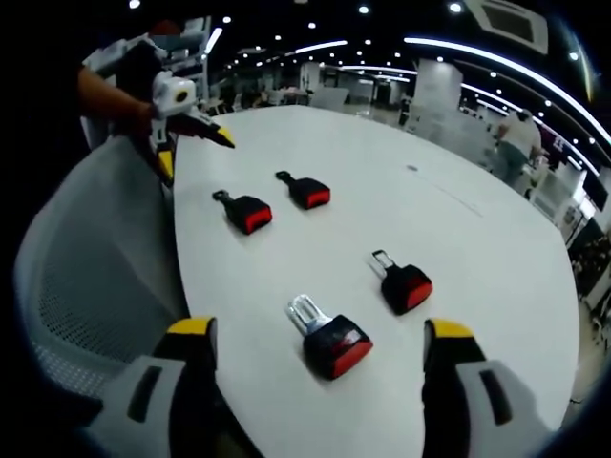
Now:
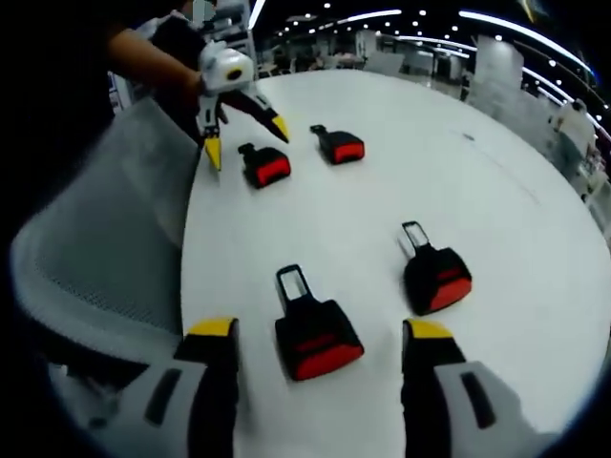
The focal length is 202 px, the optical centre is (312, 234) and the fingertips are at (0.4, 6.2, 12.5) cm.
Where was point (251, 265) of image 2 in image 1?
[259, 299]
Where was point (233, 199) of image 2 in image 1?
[223, 245]
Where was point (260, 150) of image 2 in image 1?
[238, 198]
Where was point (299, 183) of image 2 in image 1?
[280, 227]
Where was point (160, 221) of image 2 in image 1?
[140, 276]
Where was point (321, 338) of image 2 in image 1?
[341, 342]
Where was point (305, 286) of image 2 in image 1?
[315, 310]
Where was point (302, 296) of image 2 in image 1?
[315, 317]
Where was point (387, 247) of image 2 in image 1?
[361, 270]
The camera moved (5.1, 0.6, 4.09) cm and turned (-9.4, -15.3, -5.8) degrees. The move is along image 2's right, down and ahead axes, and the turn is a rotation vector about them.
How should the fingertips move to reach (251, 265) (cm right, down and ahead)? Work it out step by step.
In image 1: (259, 299)
Lens distortion: small
Without the rotation = (259, 299) rotated by (9.4, 15.3, 5.8) degrees = (311, 260)
Disparity in x = 311 - 251 = 60 px
Pixels from centre = 311 - 312 = -1 px
Depth = (focal length * move right - pixels from centre * move ahead) / disparity = (202 * 5.1 - (-1) * 4.09) / 60 = (1030.2 - (-4.09)) / 60 = 1034.29 / 60 = 17.2 cm
Right of the camera ≈ -5.4 cm
Down from the camera ≈ 2.8 cm
From the fingertips = (right, down, depth) - fingertips = (-5.4, 2.8, 17.2) - (0.4, 6.2, 12.5) = (-5.8, -3.4, 4.7) cm
Would closing now pinch that exact spot? no
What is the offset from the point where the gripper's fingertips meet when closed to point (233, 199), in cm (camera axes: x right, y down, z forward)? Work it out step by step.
In image 1: (223, 245)
Lens distortion: small
Without the rotation = (223, 245) rotated by (9.4, 15.3, 5.8) degrees = (283, 206)
Disparity in x = 283 - 233 = 50 px
Pixels from centre = 283 - 312 = -29 px
Depth = (focal length * move right - pixels from centre * move ahead) / disparity = (202 * 5.1 - (-29) * 4.09) / 50 = (1030.2 - (-118.61)) / 50 = 1148.81 / 50 = 23.0 cm
Right of the camera ≈ -9.6 cm
Down from the camera ≈ -4.2 cm
From the fingertips = (right, down, depth) - fingertips = (-9.6, -4.2, 23.0) - (0.4, 6.2, 12.5) = (-10.0, -10.4, 10.5) cm
Would closing now pinch that exact spot? no
